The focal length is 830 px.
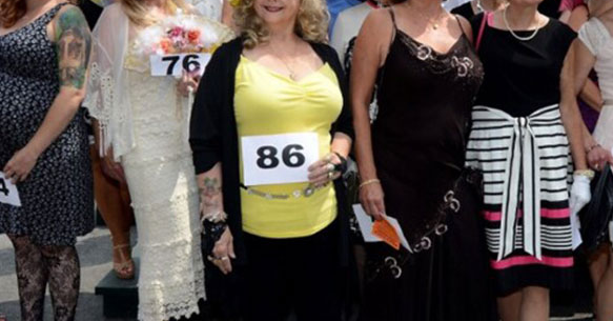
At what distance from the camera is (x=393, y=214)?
3.19 meters

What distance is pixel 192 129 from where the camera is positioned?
9.78 feet

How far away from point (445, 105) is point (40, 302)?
7.16 ft

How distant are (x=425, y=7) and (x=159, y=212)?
1505 millimetres

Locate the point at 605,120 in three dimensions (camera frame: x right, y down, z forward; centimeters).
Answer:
(127, -17, 343)

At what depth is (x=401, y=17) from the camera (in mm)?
3140

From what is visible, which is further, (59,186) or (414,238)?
(59,186)

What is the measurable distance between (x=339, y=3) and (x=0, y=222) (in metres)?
1.94

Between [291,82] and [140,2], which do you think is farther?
[140,2]

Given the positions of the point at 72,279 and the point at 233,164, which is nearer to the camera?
the point at 233,164

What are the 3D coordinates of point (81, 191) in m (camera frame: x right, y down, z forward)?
(-1.01, 0.13, 3.90)

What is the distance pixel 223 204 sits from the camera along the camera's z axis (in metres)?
3.03

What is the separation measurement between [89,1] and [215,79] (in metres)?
2.10

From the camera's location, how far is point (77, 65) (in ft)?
12.2

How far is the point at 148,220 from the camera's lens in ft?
12.5

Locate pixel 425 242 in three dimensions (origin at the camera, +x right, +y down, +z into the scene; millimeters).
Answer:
(460, 316, 3201)

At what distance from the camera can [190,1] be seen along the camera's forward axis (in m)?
4.56

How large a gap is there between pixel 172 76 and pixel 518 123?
4.94 feet

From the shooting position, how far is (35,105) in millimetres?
3780

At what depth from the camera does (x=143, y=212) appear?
150 inches

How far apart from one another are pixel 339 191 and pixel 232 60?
621mm
